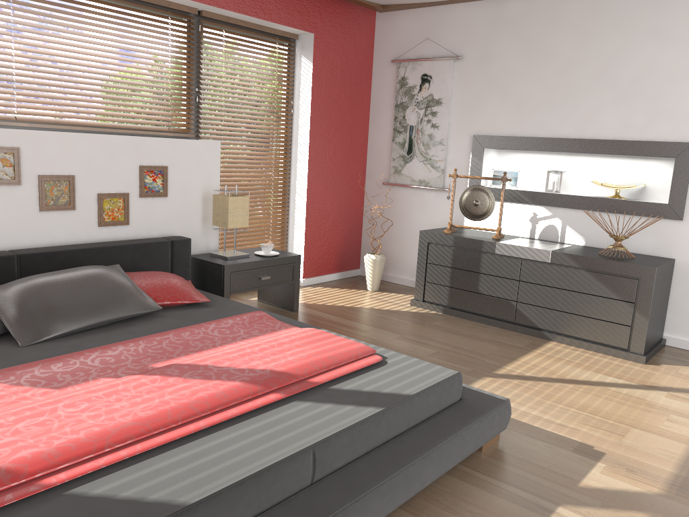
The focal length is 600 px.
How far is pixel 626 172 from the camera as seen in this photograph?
14.5ft

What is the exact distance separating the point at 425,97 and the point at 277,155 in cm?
137

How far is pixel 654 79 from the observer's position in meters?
4.00

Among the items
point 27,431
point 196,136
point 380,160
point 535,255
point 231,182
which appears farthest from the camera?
point 380,160

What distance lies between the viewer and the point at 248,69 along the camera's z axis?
15.2ft

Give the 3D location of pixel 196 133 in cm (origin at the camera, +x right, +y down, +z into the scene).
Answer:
(-108, -92, 438)

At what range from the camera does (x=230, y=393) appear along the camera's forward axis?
2.04 meters

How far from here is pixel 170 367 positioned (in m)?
2.23

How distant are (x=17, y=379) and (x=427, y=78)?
4043mm

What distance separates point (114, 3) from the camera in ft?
12.4

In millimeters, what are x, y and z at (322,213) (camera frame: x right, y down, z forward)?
(-193, -395, 5271)

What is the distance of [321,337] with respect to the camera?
2.69 metres

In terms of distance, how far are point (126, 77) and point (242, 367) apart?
247 cm

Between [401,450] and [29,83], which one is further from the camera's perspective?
[29,83]

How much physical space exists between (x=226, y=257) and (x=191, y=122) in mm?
1051

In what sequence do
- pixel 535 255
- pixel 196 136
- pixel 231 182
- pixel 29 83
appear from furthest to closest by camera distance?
pixel 231 182 → pixel 196 136 → pixel 535 255 → pixel 29 83

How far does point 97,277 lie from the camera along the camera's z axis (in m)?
2.90

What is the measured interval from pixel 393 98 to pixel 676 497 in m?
3.99

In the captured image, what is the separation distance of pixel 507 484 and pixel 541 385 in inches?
43.9

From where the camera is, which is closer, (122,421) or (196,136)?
(122,421)

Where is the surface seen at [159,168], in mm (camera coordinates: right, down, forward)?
(-1187, -577, 3834)

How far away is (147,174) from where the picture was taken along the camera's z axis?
3.78 metres

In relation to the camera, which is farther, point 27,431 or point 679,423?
point 679,423
